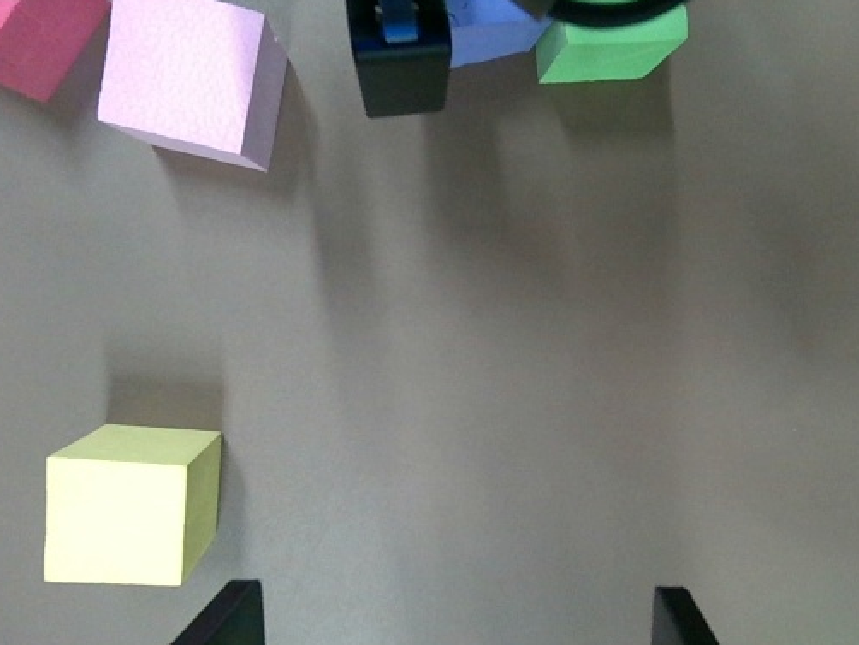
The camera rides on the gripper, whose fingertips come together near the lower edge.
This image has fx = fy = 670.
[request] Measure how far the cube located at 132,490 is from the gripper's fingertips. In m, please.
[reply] 0.210
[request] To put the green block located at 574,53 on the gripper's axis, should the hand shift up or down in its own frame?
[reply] up
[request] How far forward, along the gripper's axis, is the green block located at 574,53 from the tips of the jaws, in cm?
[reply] 17.4
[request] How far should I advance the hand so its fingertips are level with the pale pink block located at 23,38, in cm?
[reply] 13.9
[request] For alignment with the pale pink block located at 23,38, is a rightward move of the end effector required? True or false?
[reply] false
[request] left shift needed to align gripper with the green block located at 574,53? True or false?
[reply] false
